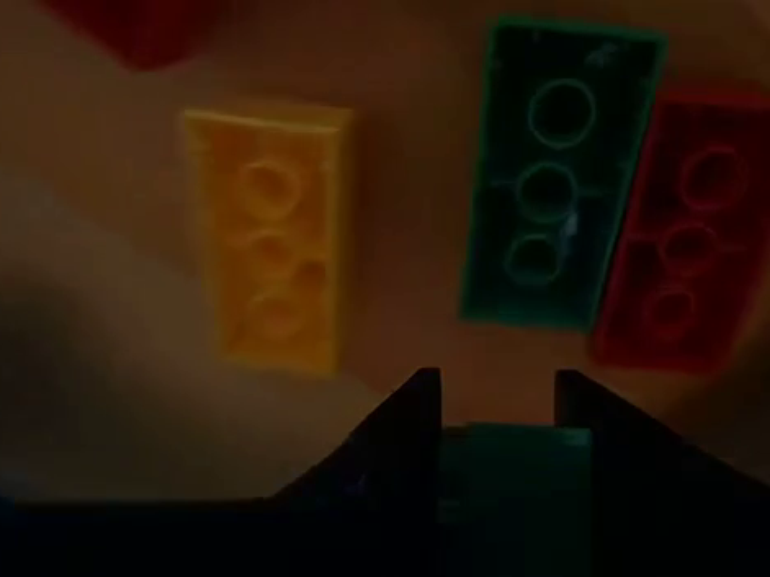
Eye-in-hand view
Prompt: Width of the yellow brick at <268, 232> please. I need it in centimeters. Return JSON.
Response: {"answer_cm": 3.3}

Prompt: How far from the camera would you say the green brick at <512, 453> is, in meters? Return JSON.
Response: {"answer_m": 0.080}

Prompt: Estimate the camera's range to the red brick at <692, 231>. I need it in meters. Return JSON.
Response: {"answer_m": 0.114}

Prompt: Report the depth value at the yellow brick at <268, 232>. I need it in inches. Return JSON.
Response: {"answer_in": 4.8}

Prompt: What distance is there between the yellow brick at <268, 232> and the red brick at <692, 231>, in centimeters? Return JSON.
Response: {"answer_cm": 9.3}

